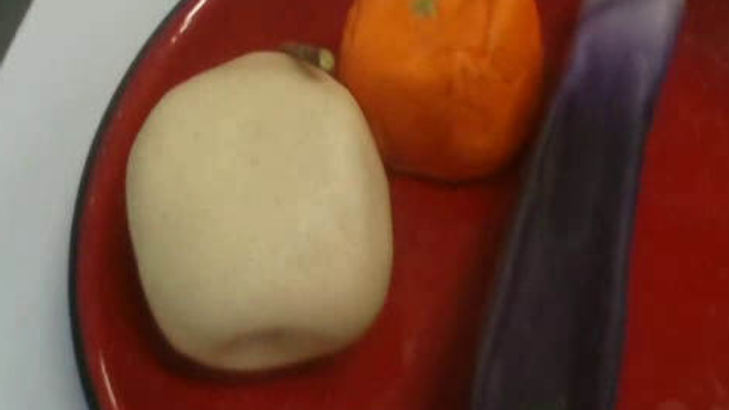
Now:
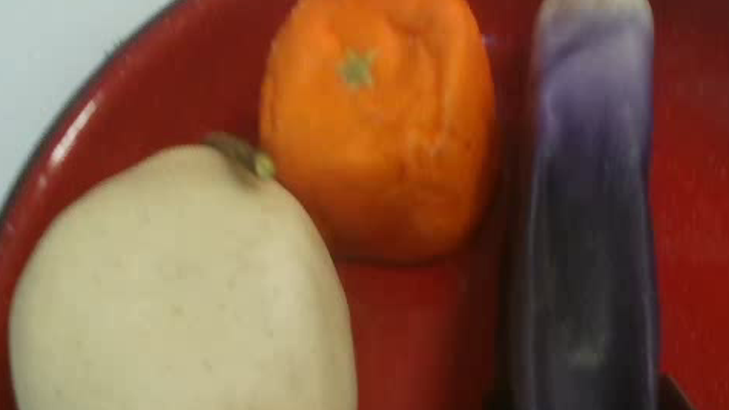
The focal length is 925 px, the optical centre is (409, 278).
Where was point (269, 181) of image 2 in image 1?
[329, 74]
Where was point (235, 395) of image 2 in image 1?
[297, 226]
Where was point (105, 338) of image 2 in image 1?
[200, 178]
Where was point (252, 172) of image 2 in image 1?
[318, 67]
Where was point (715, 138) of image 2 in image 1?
[705, 66]
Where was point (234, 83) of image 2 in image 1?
[304, 10]
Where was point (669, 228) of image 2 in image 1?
[661, 138]
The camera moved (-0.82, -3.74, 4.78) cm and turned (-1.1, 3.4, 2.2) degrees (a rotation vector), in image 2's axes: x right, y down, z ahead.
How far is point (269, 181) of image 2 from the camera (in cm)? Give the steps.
Same point in image 1: (329, 74)
Lens distortion: small
Corrected for the turn = (329, 74) rotated by (1.1, -3.4, -2.2) degrees = (265, 58)
Shift in y = 58 - 181 = -123 px
Pixels from centre = 58 - 278 = -220 px
Depth = (focal length * move down - pixels from centre * move ahead) / shift = (925 * (-3.74) - (-220) * 4.78) / (-123) = (-3459.5 - (-1051.6)) / (-123) = -2407.9 / (-123) = 19.6 cm
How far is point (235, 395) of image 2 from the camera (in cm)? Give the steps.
Same point in image 1: (297, 226)
Lens distortion: small
Corrected for the turn = (297, 226) rotated by (1.1, -3.4, -2.2) degrees = (238, 213)
Shift in y = 213 - 395 = -182 px
Pixels from centre = 213 - 278 = -65 px
Depth = (focal length * move down - pixels from centre * move ahead) / shift = (925 * (-3.74) - (-65) * 4.78) / (-182) = (-3459.5 - (-310.7)) / (-182) = -3148.8 / (-182) = 17.3 cm
